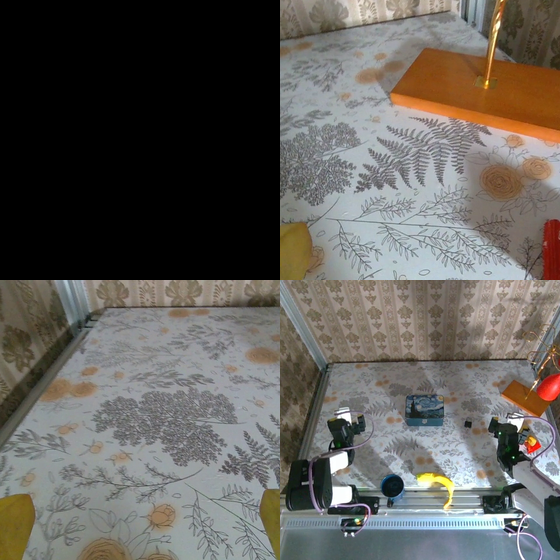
the spot at <317, 107> depth (from camera) (millimeters) = 326
the thin golden metal rod at <495, 24> camera depth (millimeters) = 265
estimated depth of the spot at <396, 141> (millimeters) = 280
the spot at <282, 188>/the spot at <426, 256> closer to camera = spot at <426, 256>
the spot at <448, 73> distance to camera (millimeters) = 334
